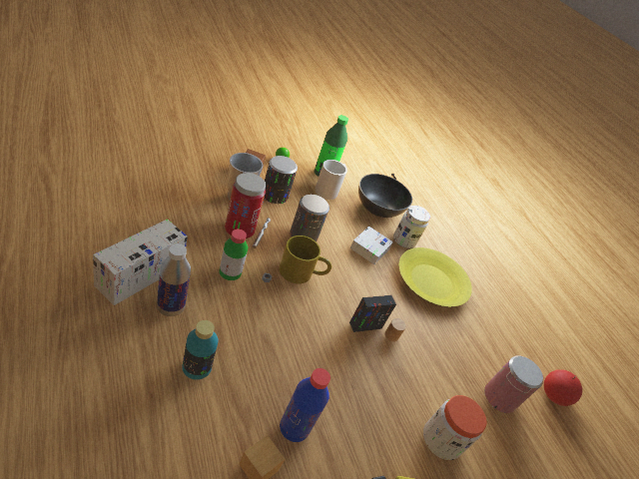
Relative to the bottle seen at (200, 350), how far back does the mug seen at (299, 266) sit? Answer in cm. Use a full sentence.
Measured from the camera, the mug seen at (299, 266) sits behind the bottle seen at (200, 350) by 25.7cm.
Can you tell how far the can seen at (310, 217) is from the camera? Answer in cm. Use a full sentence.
The depth of the can seen at (310, 217) is 117.6cm.
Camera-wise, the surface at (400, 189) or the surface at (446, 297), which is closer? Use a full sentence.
Checking the surface at (400, 189) against the surface at (446, 297), the one with less depth is the surface at (446, 297).
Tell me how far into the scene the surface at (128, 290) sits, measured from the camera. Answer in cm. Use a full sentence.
Looking through the camera, the surface at (128, 290) is about 97.6cm away.
